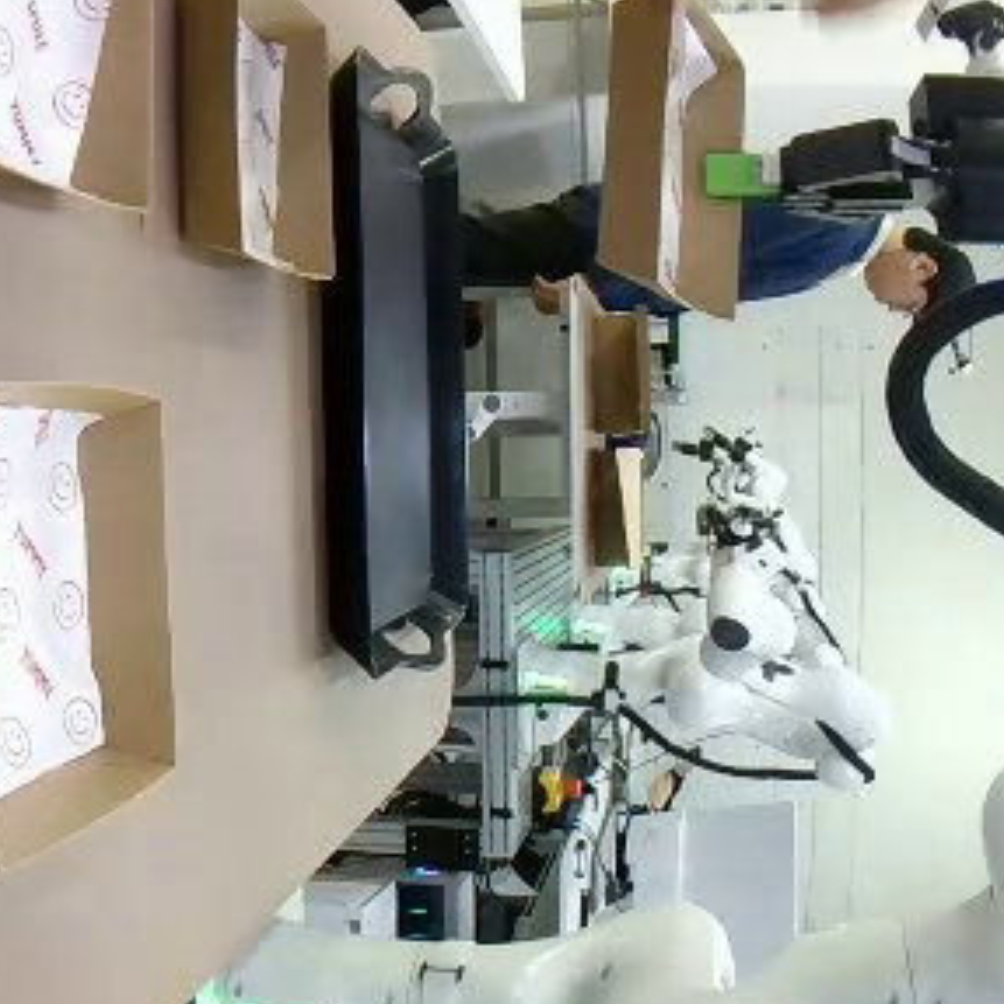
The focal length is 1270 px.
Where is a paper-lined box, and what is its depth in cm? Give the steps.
Location: (33, 571)
Edges: (25, 382), (48, 846)
Apparent size = √((48 - 25)² + (846 - 382)²) = 465 px
Real size ≈ 15.7 cm
Depth = focal length · real size / apparent size = 1270 · 15.7 / 465 = 42.9 cm
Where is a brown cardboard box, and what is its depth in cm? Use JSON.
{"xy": [648, 19], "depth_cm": 51.4}
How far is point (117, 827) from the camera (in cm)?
51.3
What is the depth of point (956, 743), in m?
4.366
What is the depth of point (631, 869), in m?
2.980
